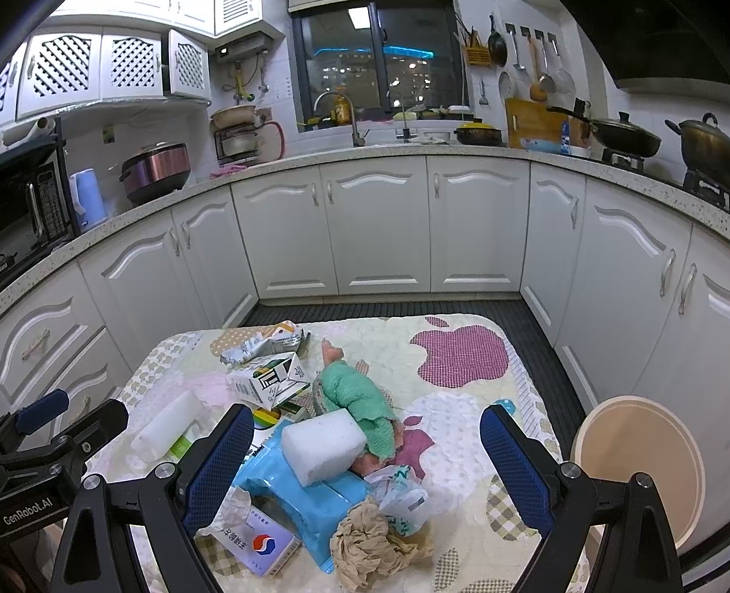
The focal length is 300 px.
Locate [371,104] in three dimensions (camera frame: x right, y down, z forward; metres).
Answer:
(0.045, -1.220, 1.593)

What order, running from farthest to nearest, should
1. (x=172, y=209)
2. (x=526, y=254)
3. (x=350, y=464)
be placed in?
(x=526, y=254)
(x=172, y=209)
(x=350, y=464)

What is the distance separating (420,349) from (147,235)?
92.3 centimetres

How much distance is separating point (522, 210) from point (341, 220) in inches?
32.63

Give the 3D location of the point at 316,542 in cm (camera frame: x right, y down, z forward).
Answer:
(-3.6, 17.7, 15.8)

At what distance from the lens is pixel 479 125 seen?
129.9cm

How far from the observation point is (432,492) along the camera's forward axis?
0.668 feet

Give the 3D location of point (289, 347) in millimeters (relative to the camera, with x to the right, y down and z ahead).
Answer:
(-93, 62, 351)

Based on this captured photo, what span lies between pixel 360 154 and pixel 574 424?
1278 millimetres

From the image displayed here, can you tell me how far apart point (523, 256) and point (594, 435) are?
109.0 centimetres

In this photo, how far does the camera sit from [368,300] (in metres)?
1.501

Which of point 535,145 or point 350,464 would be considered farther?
point 535,145

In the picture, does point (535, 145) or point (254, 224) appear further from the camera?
point (254, 224)

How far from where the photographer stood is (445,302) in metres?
1.427

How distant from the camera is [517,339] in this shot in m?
1.111

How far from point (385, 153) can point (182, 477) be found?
1.264 meters

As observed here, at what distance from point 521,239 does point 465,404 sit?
3.965 ft

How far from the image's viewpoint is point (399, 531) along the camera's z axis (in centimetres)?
16.1

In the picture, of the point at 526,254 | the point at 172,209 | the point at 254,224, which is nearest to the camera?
the point at 172,209

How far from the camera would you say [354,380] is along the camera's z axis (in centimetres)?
27.6

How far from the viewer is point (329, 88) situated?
1.566 metres

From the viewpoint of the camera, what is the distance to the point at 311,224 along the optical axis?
1334 mm

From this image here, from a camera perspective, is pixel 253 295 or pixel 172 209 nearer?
pixel 172 209
